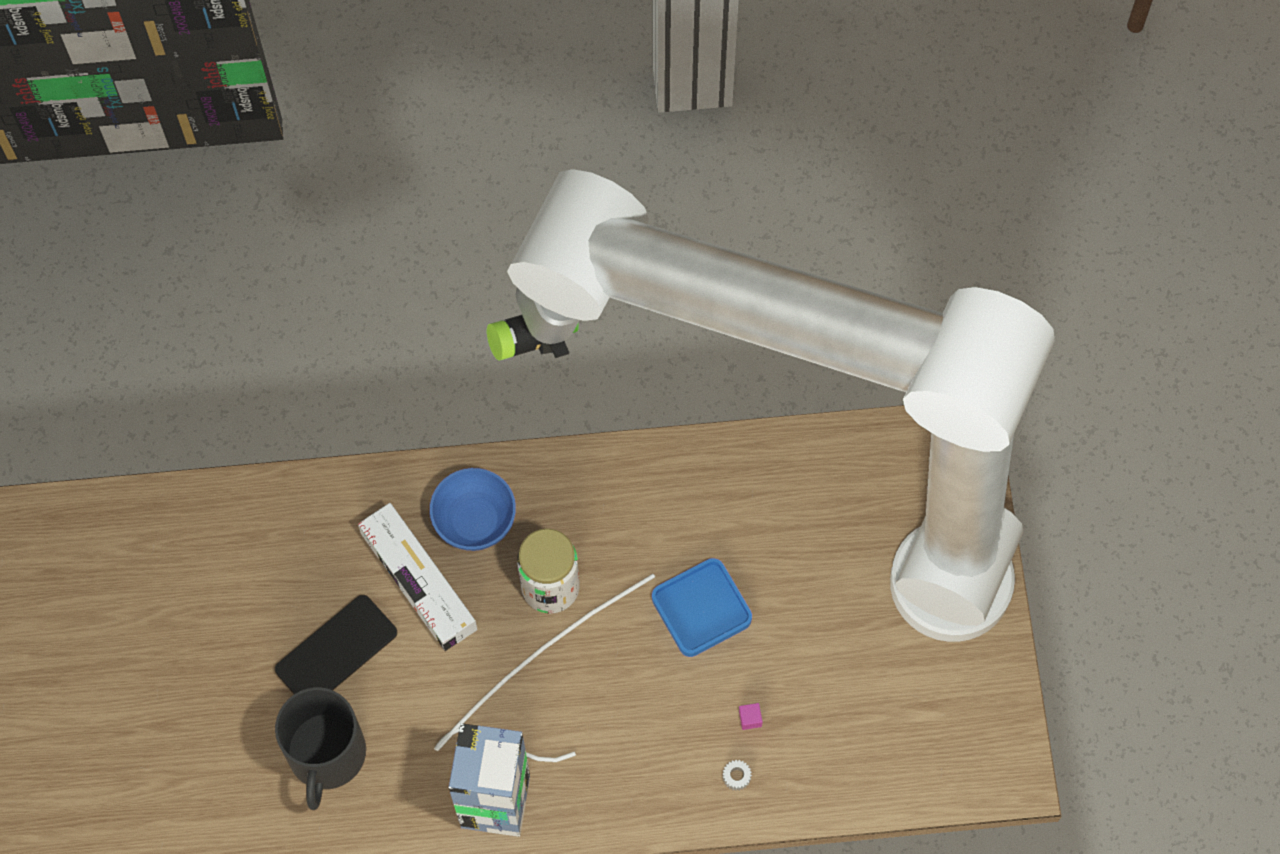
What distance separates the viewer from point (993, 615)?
3.050 m

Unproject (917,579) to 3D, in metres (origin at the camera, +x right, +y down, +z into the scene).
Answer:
(0.313, 0.172, 2.954)

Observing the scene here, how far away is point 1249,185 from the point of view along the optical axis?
429.5cm

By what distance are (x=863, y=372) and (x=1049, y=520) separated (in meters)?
1.586

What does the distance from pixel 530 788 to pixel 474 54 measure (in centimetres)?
173.5

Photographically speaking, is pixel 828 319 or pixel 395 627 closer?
pixel 828 319

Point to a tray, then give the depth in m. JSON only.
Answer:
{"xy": [701, 607], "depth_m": 3.088}

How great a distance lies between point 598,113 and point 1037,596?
1.085 meters

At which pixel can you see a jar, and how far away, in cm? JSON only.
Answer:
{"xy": [548, 571], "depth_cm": 298.0}

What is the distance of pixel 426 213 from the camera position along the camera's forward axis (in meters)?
4.284

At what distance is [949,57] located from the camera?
172.64 inches

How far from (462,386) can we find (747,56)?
756 mm

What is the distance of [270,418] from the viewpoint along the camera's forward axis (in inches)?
163.50

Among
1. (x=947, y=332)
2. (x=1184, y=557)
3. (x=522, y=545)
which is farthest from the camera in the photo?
(x=1184, y=557)

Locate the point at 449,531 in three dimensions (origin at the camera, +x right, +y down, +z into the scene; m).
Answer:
(-0.227, 0.125, 3.116)

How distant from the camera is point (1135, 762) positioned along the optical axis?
394.3 centimetres

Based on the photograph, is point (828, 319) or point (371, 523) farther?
point (371, 523)

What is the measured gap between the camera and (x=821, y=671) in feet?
10.047

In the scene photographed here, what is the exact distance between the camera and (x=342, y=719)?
304.0 centimetres
